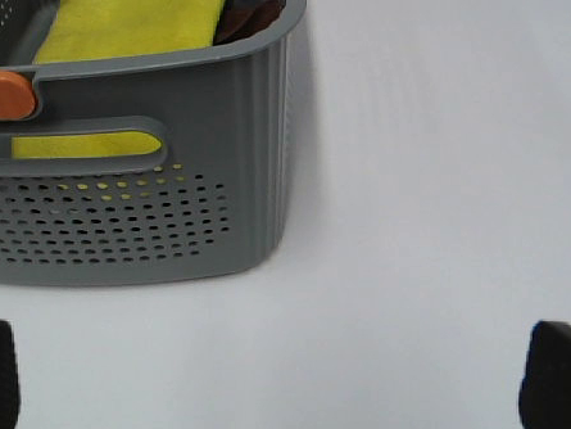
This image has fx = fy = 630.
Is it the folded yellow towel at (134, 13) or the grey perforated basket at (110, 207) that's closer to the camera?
The grey perforated basket

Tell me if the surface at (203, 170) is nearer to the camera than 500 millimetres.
Yes

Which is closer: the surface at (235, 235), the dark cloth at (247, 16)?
The surface at (235, 235)

